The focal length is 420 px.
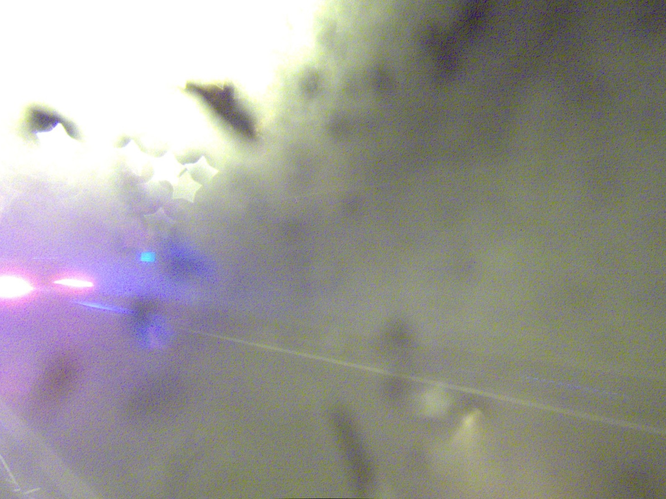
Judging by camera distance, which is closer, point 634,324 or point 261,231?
point 634,324

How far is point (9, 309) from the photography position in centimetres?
718

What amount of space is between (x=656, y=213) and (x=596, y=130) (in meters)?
1.19

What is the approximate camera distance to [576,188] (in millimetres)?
5360

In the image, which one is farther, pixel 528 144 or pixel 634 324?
pixel 528 144

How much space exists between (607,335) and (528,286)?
41.1 inches

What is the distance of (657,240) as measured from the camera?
15.9 ft

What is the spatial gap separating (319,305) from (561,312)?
13.8 ft

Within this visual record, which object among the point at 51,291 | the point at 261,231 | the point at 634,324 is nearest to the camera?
the point at 634,324

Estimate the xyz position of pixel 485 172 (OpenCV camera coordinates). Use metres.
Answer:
(2.22, -1.09, 6.09)

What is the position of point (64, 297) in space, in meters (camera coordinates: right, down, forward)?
(-4.90, 0.84, 7.51)

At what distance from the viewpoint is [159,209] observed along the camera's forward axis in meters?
12.5

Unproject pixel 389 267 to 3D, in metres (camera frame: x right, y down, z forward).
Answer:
(0.97, 0.30, 7.16)

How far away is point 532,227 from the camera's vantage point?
572 centimetres

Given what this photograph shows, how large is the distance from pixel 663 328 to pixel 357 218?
4619 mm

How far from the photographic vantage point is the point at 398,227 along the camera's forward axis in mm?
7053

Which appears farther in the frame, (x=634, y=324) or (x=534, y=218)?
(x=534, y=218)

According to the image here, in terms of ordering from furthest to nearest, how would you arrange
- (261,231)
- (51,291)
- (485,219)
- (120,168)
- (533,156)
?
1. (120,168)
2. (261,231)
3. (51,291)
4. (485,219)
5. (533,156)

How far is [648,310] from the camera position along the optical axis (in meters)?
4.80

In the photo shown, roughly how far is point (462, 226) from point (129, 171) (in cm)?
1096

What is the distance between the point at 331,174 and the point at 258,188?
2.20 m

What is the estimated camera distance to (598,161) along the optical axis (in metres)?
5.20

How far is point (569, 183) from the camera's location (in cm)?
542
